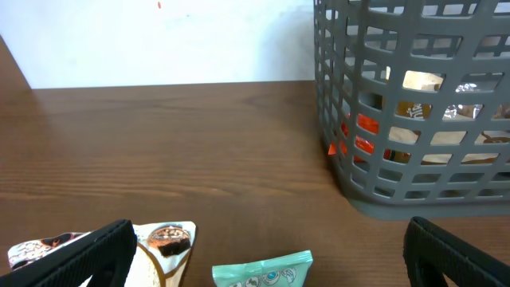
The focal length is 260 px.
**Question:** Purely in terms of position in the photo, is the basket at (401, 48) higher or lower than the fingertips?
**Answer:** Higher.

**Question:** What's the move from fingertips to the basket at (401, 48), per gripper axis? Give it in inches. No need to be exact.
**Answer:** 4 inches to the right; 2 inches up; 4 inches forward.

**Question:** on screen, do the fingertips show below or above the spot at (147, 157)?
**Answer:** Below.

